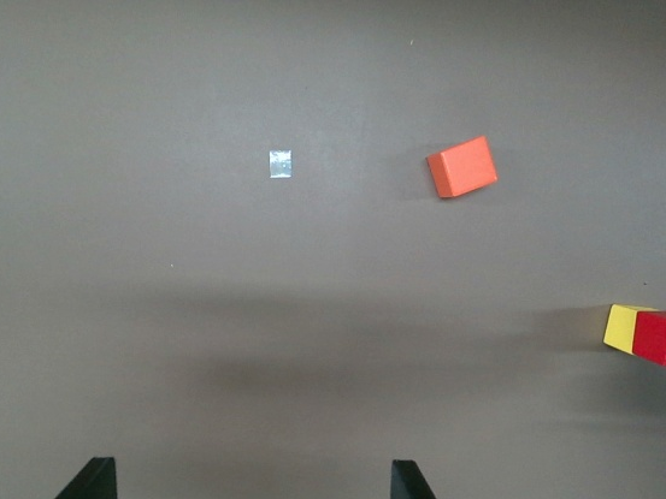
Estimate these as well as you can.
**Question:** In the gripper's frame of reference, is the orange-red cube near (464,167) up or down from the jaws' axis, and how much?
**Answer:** 17 centimetres up

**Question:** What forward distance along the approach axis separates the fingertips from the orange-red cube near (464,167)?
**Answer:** 34 centimetres

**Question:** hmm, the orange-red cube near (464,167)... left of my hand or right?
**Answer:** Right

